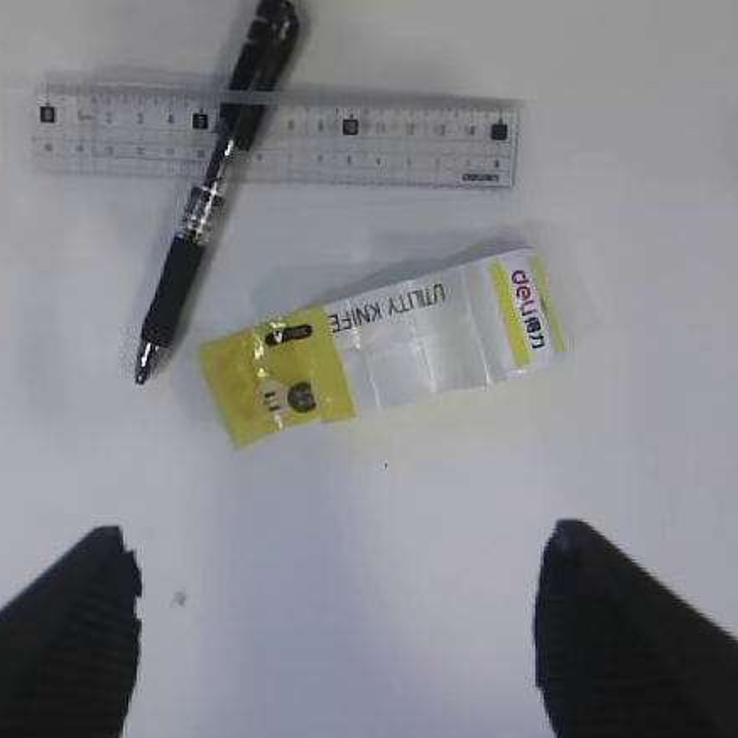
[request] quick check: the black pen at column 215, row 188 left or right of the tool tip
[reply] Left
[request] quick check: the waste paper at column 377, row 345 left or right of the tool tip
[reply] Right
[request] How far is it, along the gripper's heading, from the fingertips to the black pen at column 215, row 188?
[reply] ~18.5 cm
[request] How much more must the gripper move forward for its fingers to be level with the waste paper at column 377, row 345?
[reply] ~14.7 cm
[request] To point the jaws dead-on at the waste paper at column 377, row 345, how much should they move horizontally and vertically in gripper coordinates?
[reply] 1.8 cm right, 2.9 cm down
